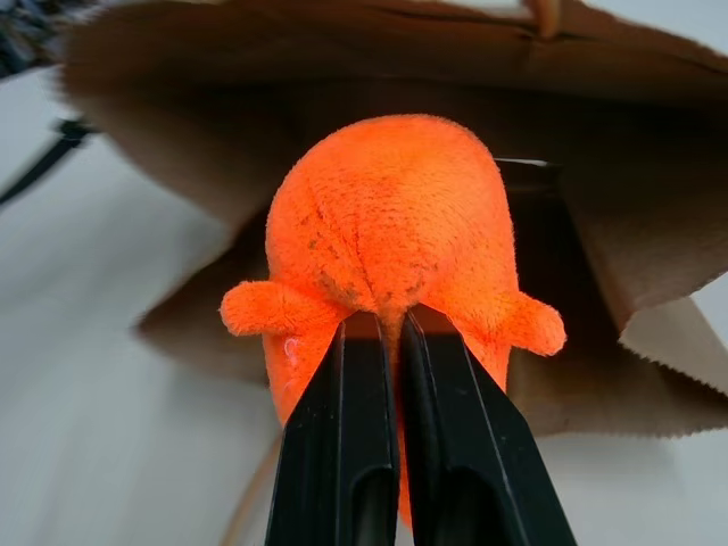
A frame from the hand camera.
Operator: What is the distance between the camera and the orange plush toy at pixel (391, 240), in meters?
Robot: 0.096 m from the camera.
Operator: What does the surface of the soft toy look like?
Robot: It looks soft and fuzzy, with some dark smudges on it.
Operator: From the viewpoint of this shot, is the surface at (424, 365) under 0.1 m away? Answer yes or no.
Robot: Yes.
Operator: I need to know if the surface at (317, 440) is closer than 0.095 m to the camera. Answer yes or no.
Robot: Yes.
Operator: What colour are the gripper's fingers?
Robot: The gripper's fingers are black.
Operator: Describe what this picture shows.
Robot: A black gripper is holding an orange plush toy in front of an open brown paper bag on a white surface.
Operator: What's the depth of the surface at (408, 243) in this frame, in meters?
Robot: The surface at (408, 243) sits about 0.095 m away.
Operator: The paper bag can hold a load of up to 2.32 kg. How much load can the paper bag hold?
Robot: Up to 2.32 kg.
